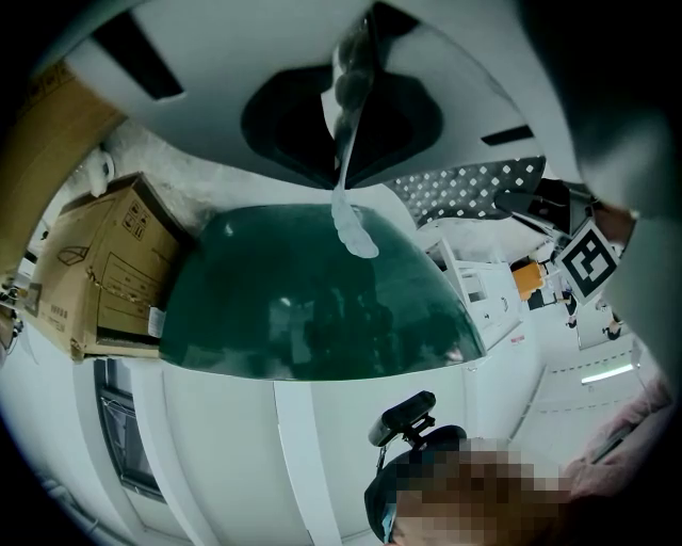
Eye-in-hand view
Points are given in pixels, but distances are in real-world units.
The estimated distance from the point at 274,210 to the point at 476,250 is 58.0 inches.
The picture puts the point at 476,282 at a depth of 36.4 inches.
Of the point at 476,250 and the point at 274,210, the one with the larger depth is the point at 476,250.
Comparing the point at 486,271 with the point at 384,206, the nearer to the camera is the point at 384,206.
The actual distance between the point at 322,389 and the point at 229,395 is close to 24.5 inches.
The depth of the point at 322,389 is 38.2 inches.
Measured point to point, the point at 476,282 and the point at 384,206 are 36.5 inches apart.
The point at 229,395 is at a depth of 30.0 inches.
